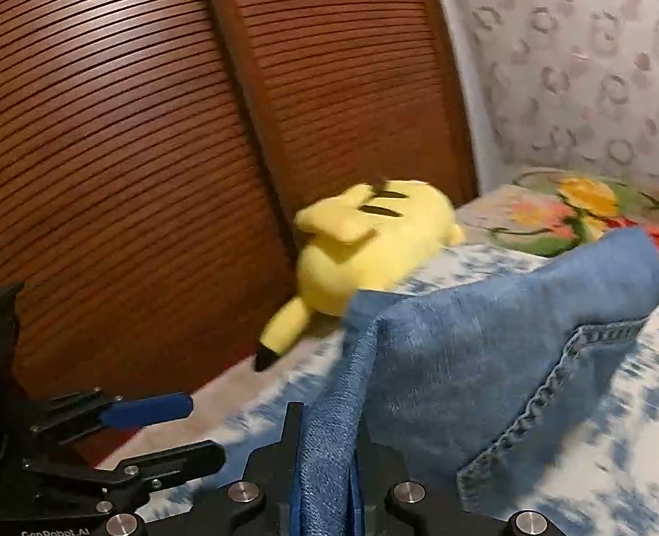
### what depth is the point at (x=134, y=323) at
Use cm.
73.3 centimeters

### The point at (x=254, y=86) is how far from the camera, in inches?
30.2 inches

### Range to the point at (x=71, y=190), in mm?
608 millimeters

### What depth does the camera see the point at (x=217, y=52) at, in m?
0.725 meters

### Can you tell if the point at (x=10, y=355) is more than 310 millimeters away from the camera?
no

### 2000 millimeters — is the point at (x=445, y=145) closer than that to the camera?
yes

